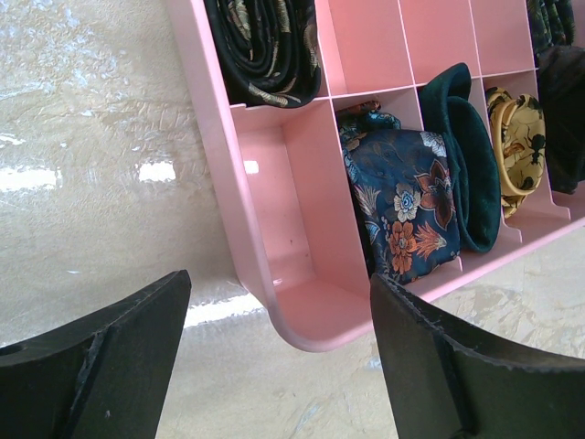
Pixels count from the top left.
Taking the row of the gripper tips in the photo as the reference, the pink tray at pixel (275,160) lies above it.
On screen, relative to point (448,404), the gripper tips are higher.
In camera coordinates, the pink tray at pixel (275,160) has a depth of 0.239 m.
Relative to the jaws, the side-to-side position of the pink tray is 0.006 m left.
